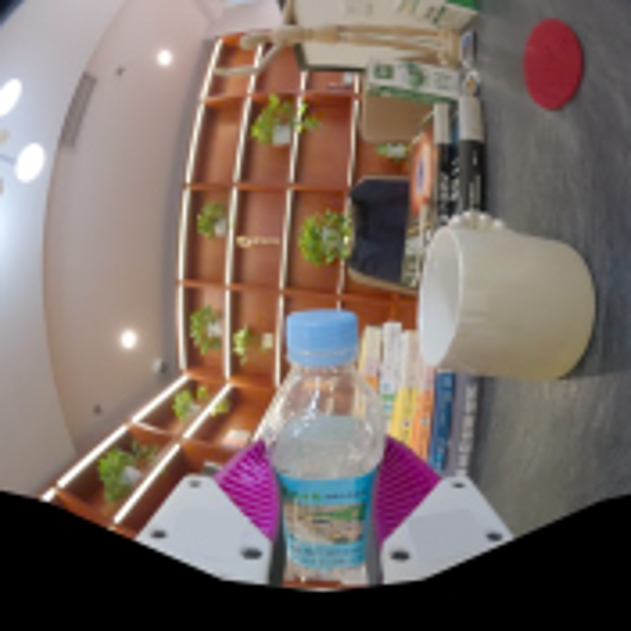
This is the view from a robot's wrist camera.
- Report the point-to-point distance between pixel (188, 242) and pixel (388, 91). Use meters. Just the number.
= 2.415
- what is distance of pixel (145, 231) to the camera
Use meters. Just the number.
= 2.129
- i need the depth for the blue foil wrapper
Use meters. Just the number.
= No blue foil wrapper in view
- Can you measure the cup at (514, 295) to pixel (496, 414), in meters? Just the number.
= 0.143
